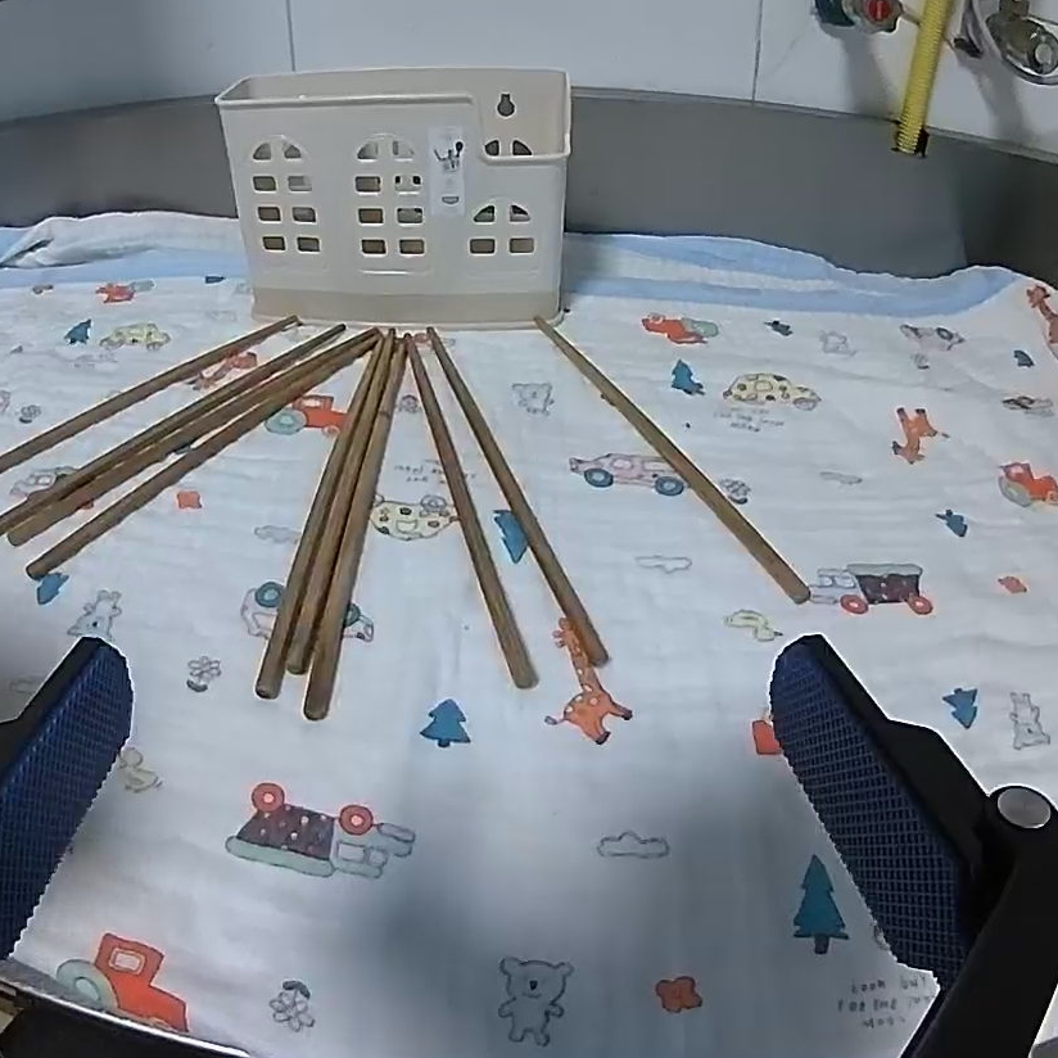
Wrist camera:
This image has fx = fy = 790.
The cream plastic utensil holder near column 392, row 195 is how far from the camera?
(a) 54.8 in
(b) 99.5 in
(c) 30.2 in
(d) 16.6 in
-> d
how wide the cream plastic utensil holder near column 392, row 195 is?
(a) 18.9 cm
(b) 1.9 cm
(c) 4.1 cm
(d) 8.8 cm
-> a
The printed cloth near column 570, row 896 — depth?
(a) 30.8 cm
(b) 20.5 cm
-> b
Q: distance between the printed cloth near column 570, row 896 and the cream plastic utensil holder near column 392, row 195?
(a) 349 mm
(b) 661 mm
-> a
